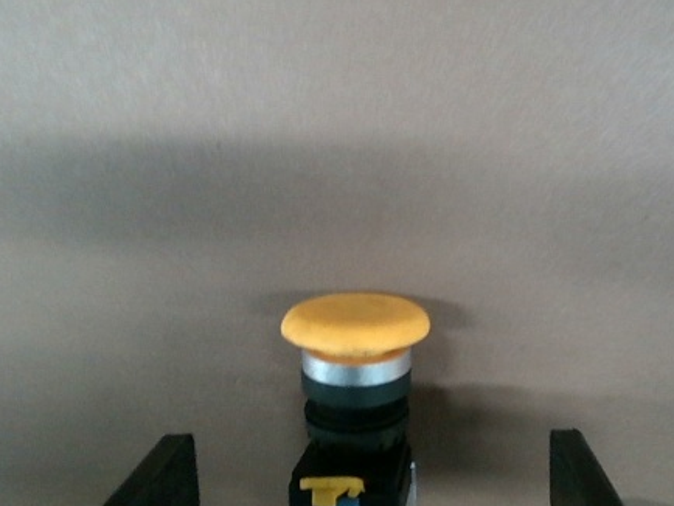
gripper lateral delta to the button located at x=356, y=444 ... Left: 4mm.
